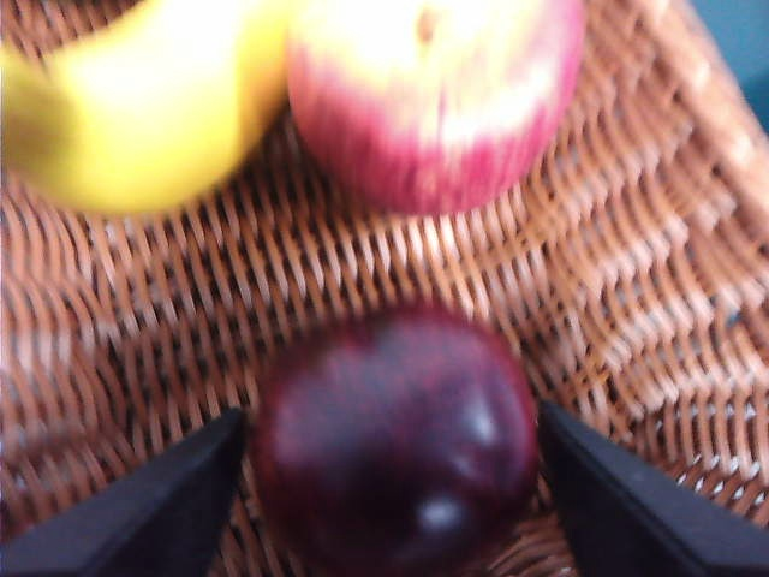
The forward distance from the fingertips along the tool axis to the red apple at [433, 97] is 1.1 cm.
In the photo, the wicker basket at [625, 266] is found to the right of the gripper.
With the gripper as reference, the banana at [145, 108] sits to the left.
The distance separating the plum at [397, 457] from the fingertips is 3.1 cm.
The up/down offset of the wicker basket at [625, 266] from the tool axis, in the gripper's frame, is 2.5 cm up.
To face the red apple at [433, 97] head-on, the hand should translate 0.7 cm to the right and 6.9 cm up.
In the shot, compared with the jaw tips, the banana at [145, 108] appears higher.
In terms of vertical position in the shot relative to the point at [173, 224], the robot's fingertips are further down.
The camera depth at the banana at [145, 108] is 10.9 cm.
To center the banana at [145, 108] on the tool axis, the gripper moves 5.0 cm to the left and 6.6 cm up.
